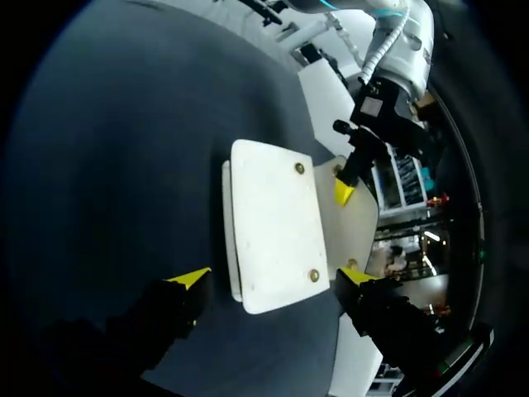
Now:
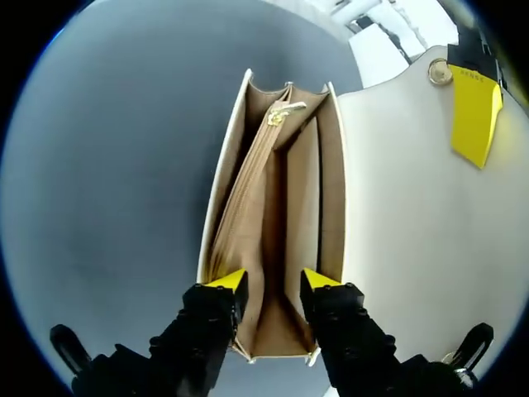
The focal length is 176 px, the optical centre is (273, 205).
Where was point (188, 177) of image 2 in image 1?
[200, 199]
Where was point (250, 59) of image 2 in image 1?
[232, 96]
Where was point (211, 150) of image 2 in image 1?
[215, 177]
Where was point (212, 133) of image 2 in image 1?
[214, 162]
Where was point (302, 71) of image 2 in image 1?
[267, 108]
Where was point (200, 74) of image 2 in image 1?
[198, 106]
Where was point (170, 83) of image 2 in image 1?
[174, 112]
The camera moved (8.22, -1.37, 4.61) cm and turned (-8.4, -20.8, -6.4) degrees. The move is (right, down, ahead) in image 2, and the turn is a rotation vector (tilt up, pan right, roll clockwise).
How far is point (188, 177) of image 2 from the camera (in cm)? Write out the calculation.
In image 1: (200, 199)
Lens distortion: too large to triangulate
Estimated depth ≈ 17.1 cm
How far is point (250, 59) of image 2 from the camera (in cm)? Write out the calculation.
In image 1: (232, 96)
Lens distortion: too large to triangulate
Estimated depth ≈ 20.4 cm
